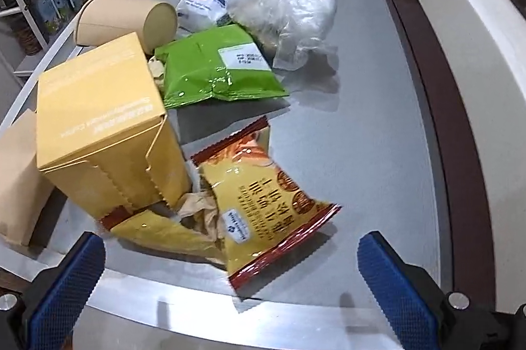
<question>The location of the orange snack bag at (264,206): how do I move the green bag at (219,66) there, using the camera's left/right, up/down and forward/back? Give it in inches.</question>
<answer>right 1.0, then down 3.5, then back 2.2</answer>
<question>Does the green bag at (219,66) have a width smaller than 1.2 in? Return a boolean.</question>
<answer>false</answer>
